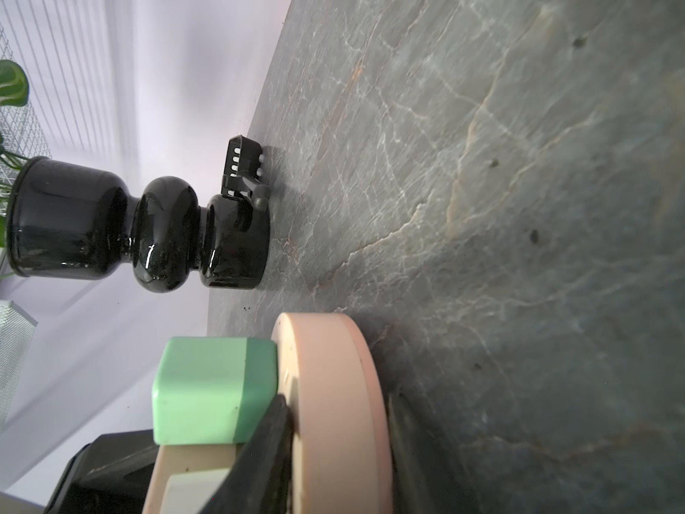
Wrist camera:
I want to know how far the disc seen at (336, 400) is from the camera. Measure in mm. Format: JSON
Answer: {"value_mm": 79}
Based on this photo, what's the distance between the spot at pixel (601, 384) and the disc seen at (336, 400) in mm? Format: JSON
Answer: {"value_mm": 59}
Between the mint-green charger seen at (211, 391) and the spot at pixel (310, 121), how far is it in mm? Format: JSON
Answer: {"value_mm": 184}
